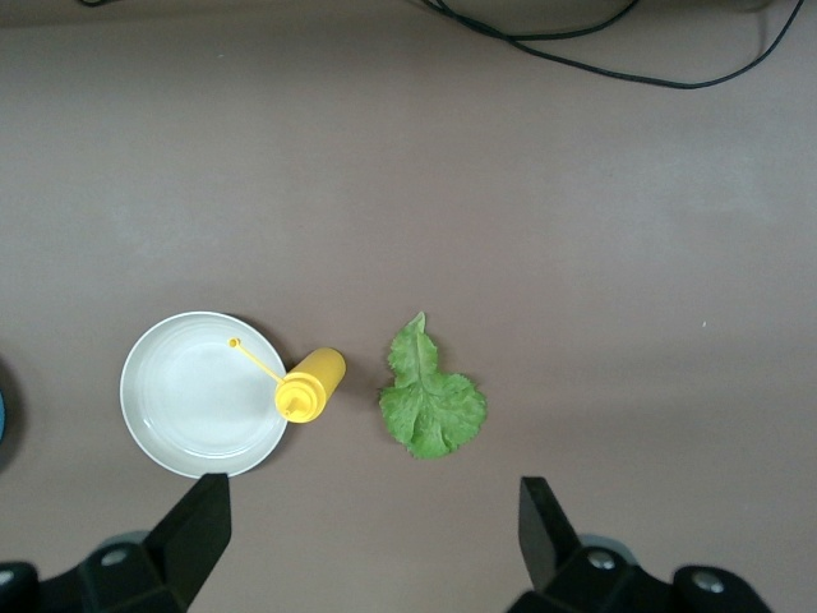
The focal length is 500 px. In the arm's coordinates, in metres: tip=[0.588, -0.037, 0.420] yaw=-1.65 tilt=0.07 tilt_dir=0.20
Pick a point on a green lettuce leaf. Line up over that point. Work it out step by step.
Green lettuce leaf: at (432, 409)
Going straight down, the gripper lands at: (405, 342)
Gap right in the image ~ 0.029 m
Gap up in the image ~ -0.079 m
Image right, in the arm's axes = (cos(yaw), sin(yaw)) = (cos(-1.65), sin(-1.65)) = (-0.079, -0.997)
Image up, in the arm's axes = (-sin(yaw), cos(yaw)) = (0.997, -0.079)
Move = gap right * image right + gap up * image up = 0.029 * (-0.079, -0.997) + (-0.079) * (0.997, -0.079) = (-0.081, -0.023) m
Goal = tip + move = (0.588, -0.037) + (-0.081, -0.023) = (0.507, -0.060) m
Distance to move = sqrt((-0.081)**2 + (-0.023)**2) = 0.084 m
Lined up to begin with (within 0.02 m)? 0.084 >= 0.02, so no
